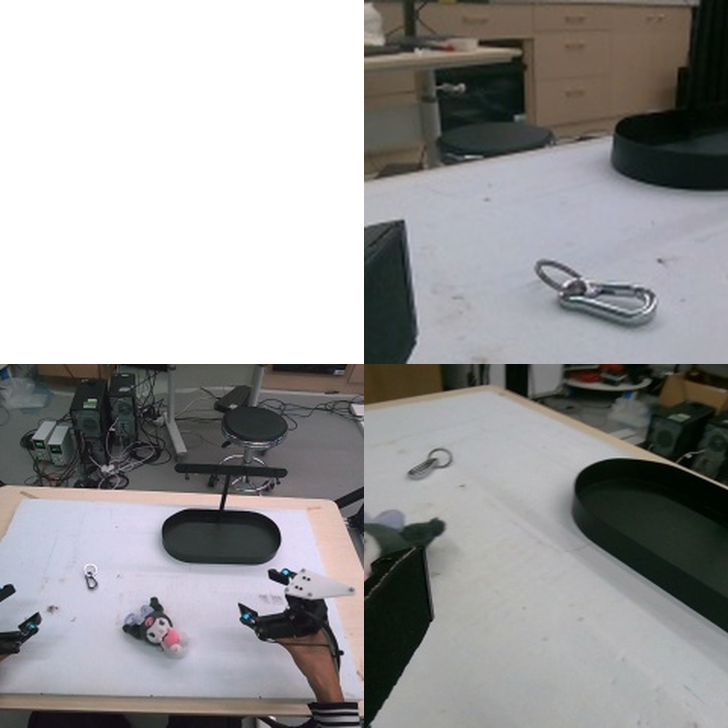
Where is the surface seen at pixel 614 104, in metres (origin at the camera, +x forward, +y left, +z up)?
(3.346, -0.444, 0.493)

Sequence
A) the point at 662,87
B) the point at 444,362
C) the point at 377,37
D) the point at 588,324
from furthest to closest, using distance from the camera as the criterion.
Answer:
1. the point at 662,87
2. the point at 377,37
3. the point at 588,324
4. the point at 444,362

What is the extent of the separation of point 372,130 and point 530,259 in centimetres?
190.9

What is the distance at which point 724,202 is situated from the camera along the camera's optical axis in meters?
0.381

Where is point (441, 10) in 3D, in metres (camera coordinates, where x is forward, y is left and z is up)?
(2.606, 0.491, 0.816)

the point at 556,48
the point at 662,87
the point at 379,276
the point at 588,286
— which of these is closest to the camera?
the point at 379,276

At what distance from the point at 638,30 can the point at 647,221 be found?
3154mm

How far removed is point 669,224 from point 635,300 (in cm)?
10.6

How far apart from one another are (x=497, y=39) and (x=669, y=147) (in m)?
2.432

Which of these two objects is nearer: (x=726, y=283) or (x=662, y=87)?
(x=726, y=283)

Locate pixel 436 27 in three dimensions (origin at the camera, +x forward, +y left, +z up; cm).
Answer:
(260.0, 51.3, 73.5)

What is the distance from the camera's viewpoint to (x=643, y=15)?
10.828 ft

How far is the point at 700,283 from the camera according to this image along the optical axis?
0.879 feet

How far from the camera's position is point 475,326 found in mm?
237

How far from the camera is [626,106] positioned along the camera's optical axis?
3.403m

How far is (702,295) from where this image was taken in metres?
0.255

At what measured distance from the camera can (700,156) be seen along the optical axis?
399 mm

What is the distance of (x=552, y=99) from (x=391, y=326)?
3.060m

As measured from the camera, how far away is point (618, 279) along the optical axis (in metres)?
0.275

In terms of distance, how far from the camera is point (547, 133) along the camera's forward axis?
1.457m

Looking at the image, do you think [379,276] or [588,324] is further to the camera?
[588,324]

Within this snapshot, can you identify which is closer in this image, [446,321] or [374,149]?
[446,321]

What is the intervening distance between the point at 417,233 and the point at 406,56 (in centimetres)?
134.6
